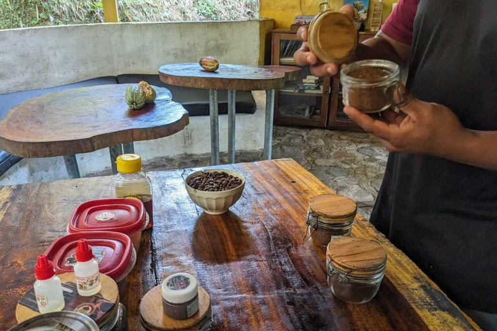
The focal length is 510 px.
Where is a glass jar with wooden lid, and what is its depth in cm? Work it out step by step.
Pixel: (354, 268)
Edges: (353, 236), (357, 303)
Size in the image = √((357 − 353)² + (303 − 236)²) = 67 px
True size ≈ 9.9 cm
Distance = focal length × true size / size in the image = 510 × 9.9 / 67 = 75.4 cm
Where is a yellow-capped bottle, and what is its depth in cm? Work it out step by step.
Pixel: (132, 182)
Edges: (119, 155), (153, 223)
Size in the image = √((153 − 119)² + (223 − 155)²) = 76 px
True size ≈ 14.2 cm
Distance = focal length × true size / size in the image = 510 × 14.2 / 76 = 95.3 cm
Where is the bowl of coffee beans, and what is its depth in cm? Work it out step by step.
Pixel: (215, 189)
Edges: (186, 190), (244, 186)
Size in the image = √((244 − 186)² + (190 − 186)²) = 58 px
True size ≈ 11.3 cm
Distance = focal length × true size / size in the image = 510 × 11.3 / 58 = 99.4 cm
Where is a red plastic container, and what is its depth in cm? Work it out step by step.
Pixel: (103, 253)
Edges: (48, 248), (136, 259)
Size in the image = √((136 − 48)² + (259 − 248)²) = 89 px
True size ≈ 13.2 cm
Distance = focal length × true size / size in the image = 510 × 13.2 / 89 = 75.6 cm
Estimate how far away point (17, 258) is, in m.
0.866
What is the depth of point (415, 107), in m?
0.753
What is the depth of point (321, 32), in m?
0.861
